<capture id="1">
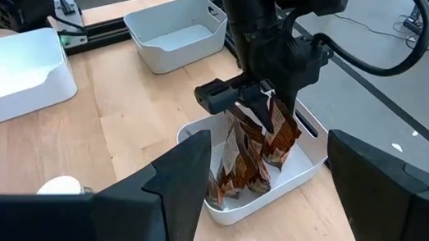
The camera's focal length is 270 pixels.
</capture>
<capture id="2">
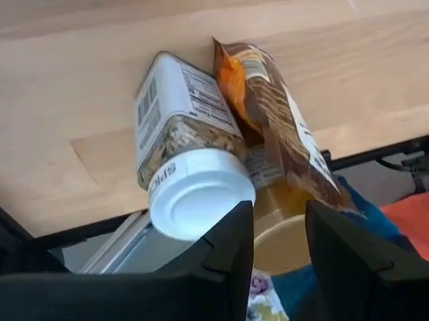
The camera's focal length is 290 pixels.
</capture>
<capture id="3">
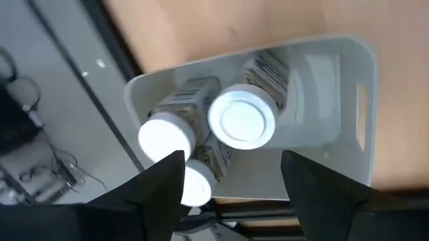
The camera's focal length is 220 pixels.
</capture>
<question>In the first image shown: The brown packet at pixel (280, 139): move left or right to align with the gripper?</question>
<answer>Left</answer>
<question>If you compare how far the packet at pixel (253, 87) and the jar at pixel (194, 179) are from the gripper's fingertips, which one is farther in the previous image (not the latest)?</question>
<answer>The packet</answer>
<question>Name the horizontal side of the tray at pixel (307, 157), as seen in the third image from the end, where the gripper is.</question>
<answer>Left</answer>
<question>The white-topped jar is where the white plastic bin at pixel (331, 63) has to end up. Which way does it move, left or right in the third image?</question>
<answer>Left</answer>
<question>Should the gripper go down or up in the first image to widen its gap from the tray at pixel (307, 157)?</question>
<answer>Up</answer>
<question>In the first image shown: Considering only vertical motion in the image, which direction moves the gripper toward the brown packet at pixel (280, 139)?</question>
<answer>Down</answer>
